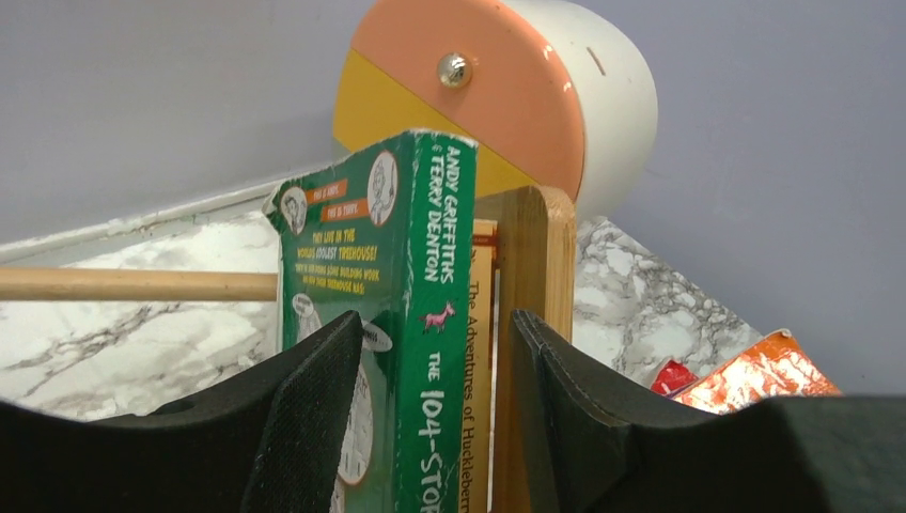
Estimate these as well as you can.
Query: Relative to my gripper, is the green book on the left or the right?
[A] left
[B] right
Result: [A]
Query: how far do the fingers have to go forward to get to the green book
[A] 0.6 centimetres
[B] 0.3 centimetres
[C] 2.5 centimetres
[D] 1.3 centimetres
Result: [C]
